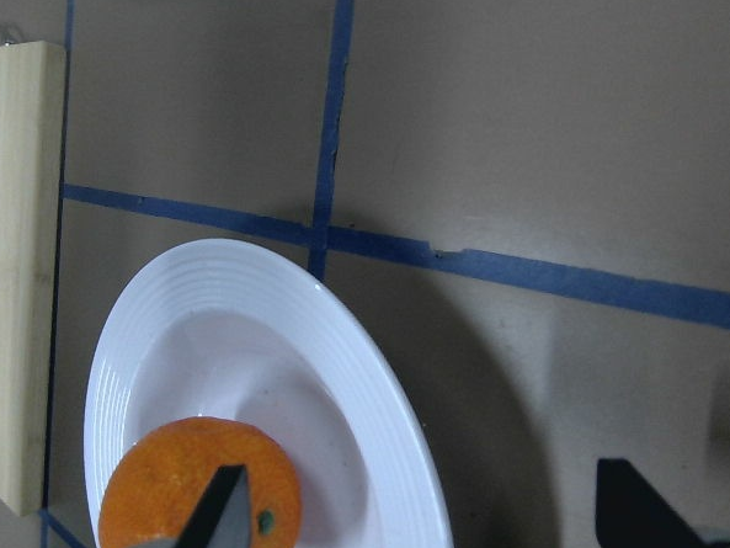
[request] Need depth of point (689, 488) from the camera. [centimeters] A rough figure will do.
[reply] 16 cm.
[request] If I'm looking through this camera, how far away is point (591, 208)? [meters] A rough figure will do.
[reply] 0.17 m.
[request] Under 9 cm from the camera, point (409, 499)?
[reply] No.
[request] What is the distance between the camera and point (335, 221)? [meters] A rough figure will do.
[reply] 0.24 m.
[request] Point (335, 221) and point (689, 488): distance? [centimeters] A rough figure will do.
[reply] 15 cm.
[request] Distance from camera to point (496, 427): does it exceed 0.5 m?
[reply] No.
